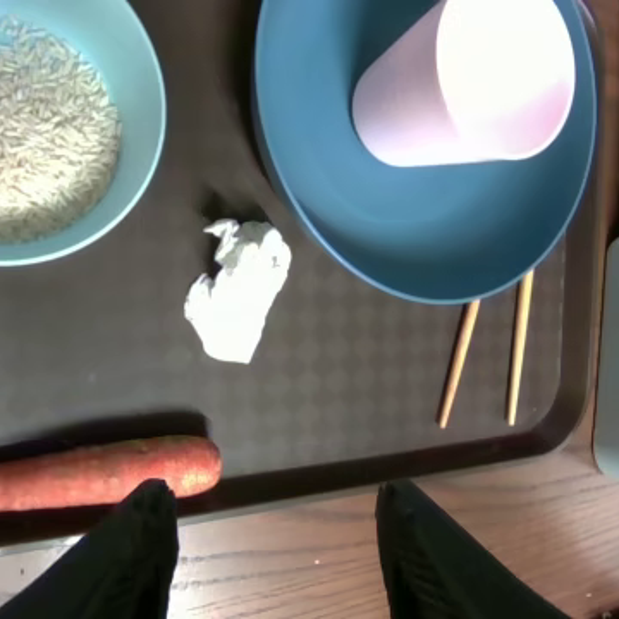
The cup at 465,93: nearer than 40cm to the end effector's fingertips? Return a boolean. True
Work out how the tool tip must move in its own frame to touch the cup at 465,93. Right by 7.8cm / up by 5.2cm / forward by 16.8cm
